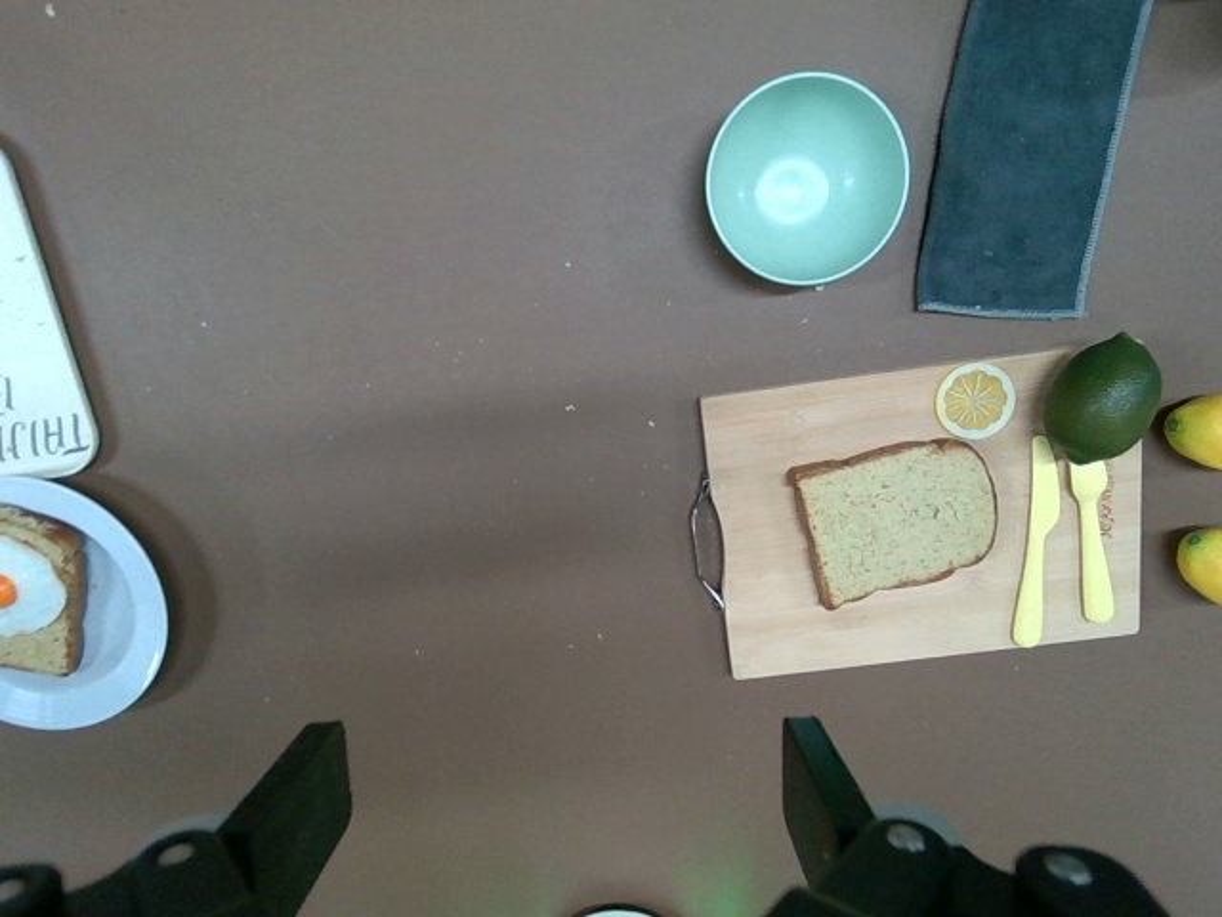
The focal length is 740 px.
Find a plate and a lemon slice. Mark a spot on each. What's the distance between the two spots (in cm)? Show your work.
Plate: pixel (125, 600), depth ~ 60.9 cm
Lemon slice: pixel (974, 405), depth ~ 55.6 cm
Gap across the image ~ 69.8 cm
Depth gap = 60.9 - 55.6 = 5.3 cm
Distance = sqrt(gap across the image**2 + depth gap**2) = sqrt(69.8**2 + 5.3**2) = 70.0 cm
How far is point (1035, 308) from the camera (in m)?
0.549
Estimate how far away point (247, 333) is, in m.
0.572
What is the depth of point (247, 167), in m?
0.544
